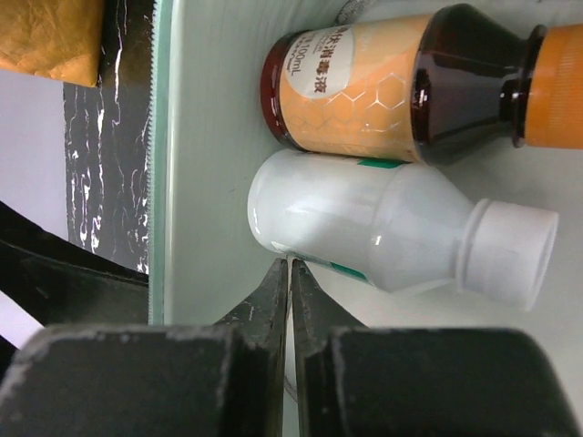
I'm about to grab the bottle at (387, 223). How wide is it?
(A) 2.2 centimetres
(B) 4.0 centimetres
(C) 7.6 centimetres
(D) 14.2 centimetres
B
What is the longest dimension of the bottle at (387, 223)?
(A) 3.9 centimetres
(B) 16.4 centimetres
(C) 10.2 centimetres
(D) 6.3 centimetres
C
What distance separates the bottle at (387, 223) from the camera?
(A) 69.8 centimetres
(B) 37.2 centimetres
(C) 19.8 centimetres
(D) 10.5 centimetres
D
